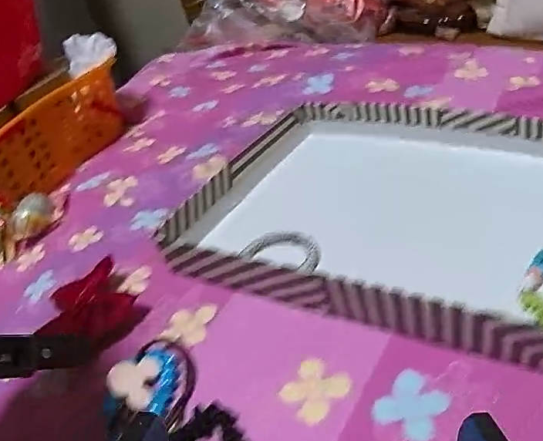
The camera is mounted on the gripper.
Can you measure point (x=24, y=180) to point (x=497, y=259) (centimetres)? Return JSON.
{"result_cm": 55.8}

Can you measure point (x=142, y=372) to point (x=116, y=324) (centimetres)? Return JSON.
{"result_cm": 5.6}

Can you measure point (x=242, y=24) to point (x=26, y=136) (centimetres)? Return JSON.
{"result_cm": 53.4}

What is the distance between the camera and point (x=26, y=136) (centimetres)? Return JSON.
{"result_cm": 56.1}

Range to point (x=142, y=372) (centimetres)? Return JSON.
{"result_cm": 27.3}

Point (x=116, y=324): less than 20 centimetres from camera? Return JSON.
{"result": false}

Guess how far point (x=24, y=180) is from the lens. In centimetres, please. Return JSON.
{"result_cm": 57.0}

